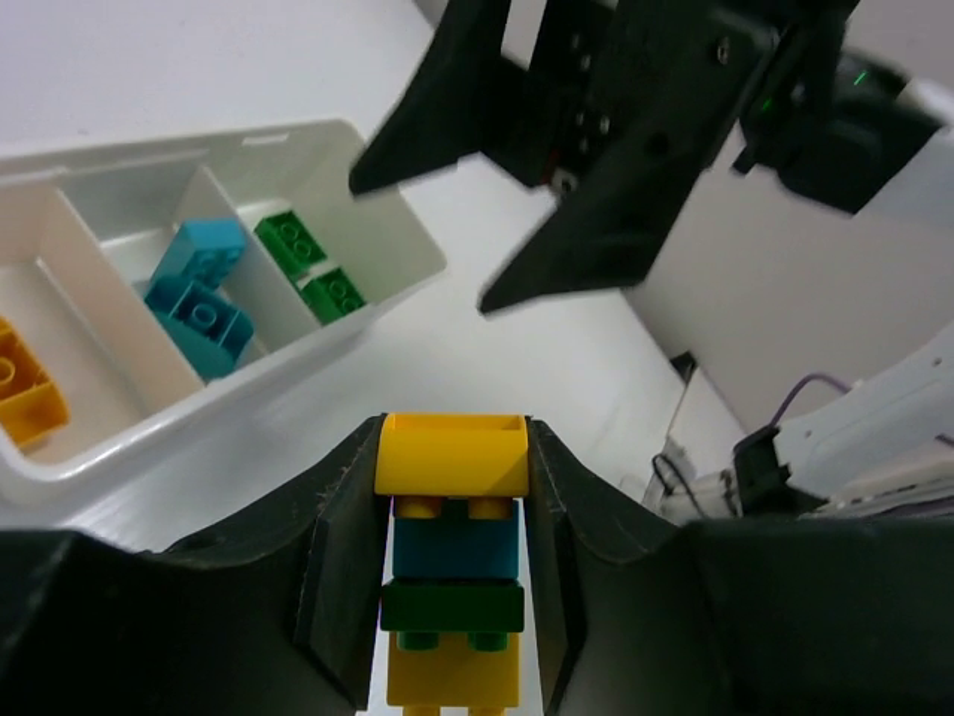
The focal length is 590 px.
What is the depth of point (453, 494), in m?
0.120
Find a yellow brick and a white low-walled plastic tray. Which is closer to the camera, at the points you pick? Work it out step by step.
Yellow brick: at (433, 455), depth ≈ 12.0 cm
White low-walled plastic tray: at (137, 379), depth ≈ 32.4 cm
Comparison: 12.0 < 32.4
Closer to the camera: yellow brick
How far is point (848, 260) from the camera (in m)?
0.737
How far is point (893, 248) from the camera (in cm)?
71.0
